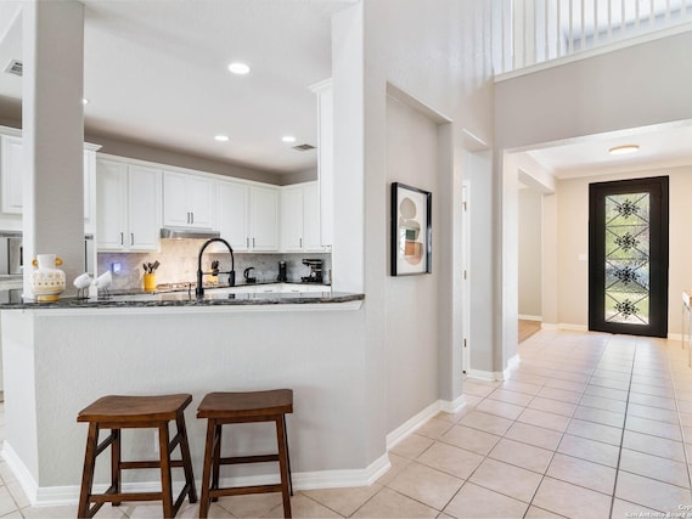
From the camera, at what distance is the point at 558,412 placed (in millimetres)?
3180

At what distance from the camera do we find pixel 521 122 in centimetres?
392

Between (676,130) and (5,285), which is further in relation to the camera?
(676,130)

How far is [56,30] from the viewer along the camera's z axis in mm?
2021

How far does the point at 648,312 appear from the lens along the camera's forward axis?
6022 millimetres

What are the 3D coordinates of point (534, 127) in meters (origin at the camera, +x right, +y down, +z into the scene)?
(1.85, -1.30, 3.85)

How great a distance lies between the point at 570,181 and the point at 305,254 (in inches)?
182

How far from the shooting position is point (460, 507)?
6.50 feet

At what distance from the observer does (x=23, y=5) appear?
2.07m

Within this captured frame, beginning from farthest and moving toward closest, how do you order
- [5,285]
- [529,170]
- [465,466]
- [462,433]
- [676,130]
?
1. [529,170]
2. [676,130]
3. [5,285]
4. [462,433]
5. [465,466]

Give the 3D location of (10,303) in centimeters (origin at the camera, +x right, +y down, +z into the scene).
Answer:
(-159, 21, 182)

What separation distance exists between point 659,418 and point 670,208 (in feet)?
13.6

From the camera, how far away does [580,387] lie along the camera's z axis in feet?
12.4

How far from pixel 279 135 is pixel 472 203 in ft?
7.65

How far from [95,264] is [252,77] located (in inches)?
102

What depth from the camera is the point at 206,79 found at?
3124 mm

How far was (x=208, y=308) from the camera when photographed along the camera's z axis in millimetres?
1971

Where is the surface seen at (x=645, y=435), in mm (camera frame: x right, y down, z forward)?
(2107, 1243, 2777)

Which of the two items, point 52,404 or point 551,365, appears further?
point 551,365

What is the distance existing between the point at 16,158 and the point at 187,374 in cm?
296

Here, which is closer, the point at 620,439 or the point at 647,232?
the point at 620,439

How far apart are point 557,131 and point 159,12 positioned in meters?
3.46

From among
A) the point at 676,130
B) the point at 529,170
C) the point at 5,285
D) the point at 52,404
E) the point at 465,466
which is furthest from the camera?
the point at 529,170
